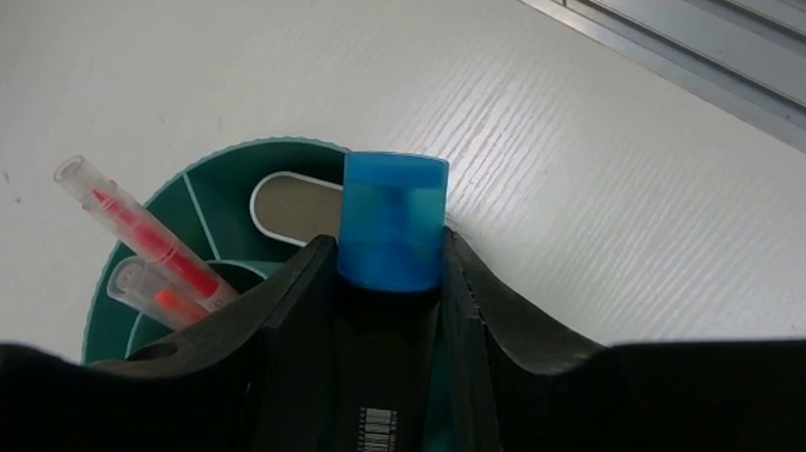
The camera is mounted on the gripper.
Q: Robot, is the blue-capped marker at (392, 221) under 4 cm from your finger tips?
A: yes
